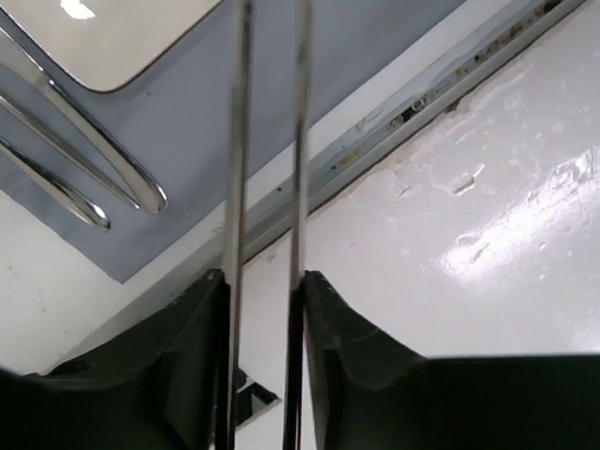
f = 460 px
Now find how far point 401,113 is from point 521,137. Give it in m. Return JSON.
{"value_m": 0.093}
Let me know the depth of point 539,46. Give it in m. Return JSON.
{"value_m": 0.316}
Which is closer to where the photo was taken from, point 172,332 or point 218,133? Return JSON.
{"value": "point 172,332"}
From the camera's point of view, is point 401,113 or point 550,232 farther away? Return JSON.
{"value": "point 550,232"}
What's the distance to point 521,137 from the camera position (m)? Return JSON.
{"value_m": 0.341}
Estimate the real-world distance between point 539,46 and point 218,133. Give it in m. Return JSON.
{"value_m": 0.223}
